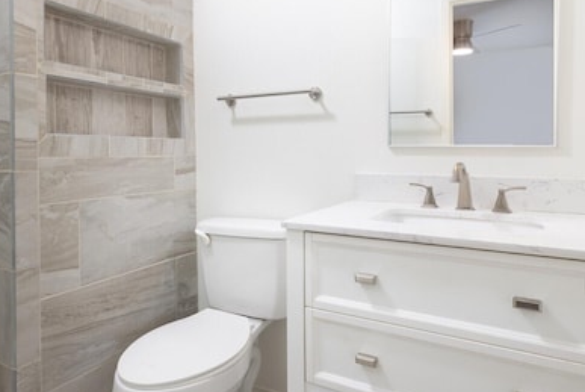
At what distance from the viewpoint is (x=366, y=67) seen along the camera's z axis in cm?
162

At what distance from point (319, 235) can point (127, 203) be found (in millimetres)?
902

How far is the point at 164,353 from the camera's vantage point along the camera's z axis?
4.46 feet

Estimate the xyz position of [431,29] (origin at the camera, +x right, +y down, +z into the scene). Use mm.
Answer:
(511, -619, 1500)

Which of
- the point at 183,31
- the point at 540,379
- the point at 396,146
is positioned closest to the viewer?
the point at 540,379

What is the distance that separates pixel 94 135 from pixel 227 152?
593 mm

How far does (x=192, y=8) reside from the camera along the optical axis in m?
1.94

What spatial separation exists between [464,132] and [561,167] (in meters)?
0.31

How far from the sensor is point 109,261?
5.35 ft

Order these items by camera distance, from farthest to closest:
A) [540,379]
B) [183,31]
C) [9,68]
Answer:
[183,31], [9,68], [540,379]

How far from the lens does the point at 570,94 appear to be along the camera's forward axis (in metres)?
1.35

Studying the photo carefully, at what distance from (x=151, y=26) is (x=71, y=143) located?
0.65 metres

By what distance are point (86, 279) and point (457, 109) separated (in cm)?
150

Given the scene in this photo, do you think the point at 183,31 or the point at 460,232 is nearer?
the point at 460,232

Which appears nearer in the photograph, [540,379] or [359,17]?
[540,379]

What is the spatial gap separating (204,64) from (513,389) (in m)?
1.70

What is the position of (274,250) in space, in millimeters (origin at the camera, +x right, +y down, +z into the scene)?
(-75, 203, 1622)

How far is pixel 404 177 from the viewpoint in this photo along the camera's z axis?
5.18 ft

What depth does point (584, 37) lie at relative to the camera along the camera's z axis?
1318 millimetres

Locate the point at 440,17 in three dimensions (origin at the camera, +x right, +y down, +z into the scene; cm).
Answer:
(54, -66, 148)

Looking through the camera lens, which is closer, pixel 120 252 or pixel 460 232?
pixel 460 232

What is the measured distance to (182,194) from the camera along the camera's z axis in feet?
6.43

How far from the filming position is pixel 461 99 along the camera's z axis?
1487 mm
